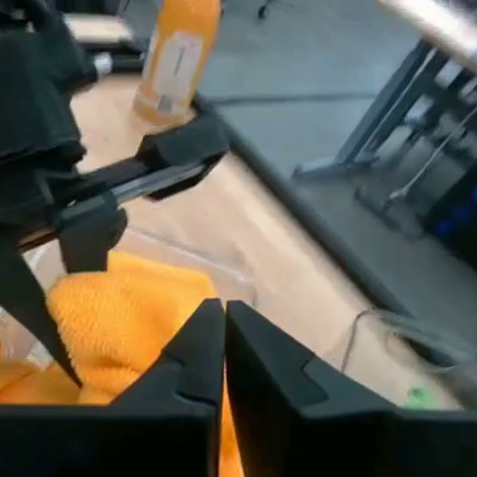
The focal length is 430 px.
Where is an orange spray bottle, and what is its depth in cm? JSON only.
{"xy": [176, 31], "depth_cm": 52.0}
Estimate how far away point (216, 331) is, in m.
0.085
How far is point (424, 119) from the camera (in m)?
2.574
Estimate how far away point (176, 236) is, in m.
0.477
